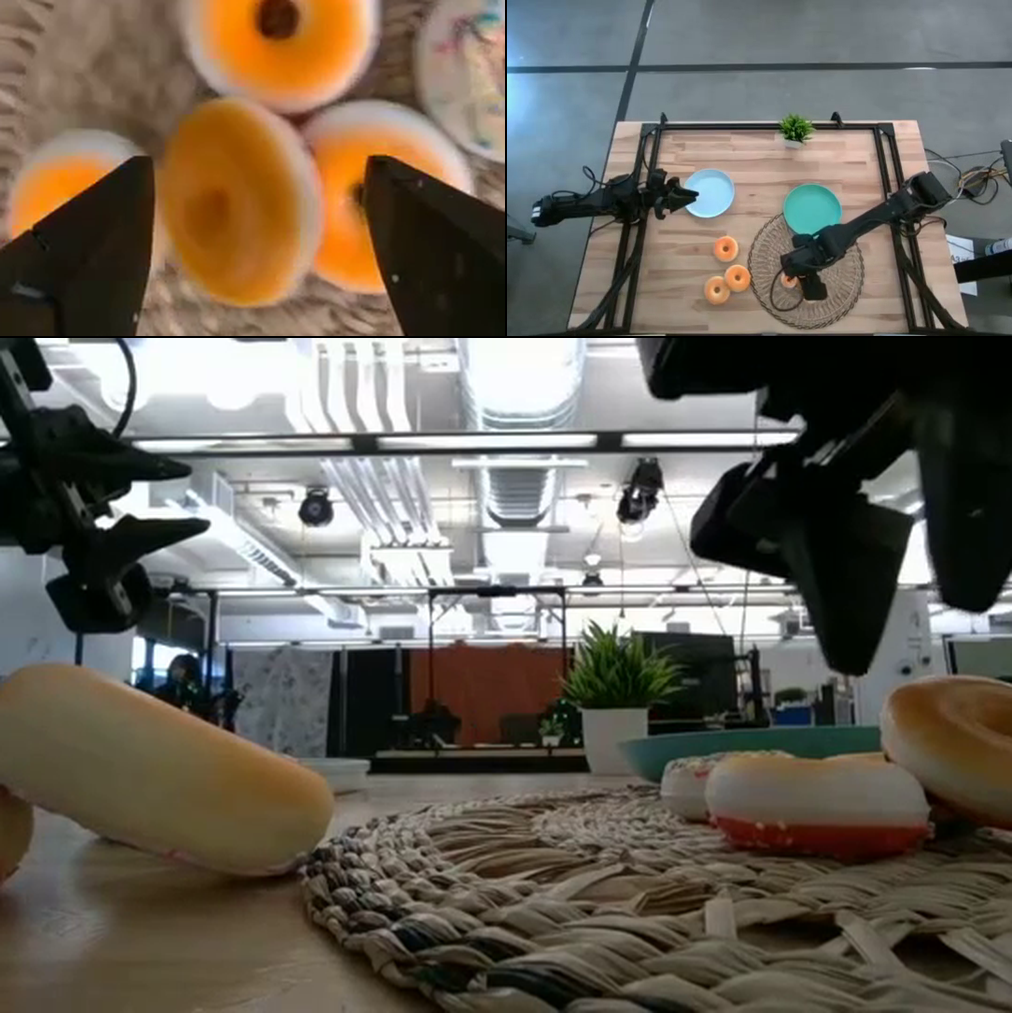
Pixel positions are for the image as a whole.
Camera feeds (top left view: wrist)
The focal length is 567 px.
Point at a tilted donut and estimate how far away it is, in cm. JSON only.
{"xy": [238, 198], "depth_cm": 13.0}
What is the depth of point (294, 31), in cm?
14.1
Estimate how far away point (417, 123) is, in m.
0.141
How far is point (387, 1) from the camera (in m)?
0.150
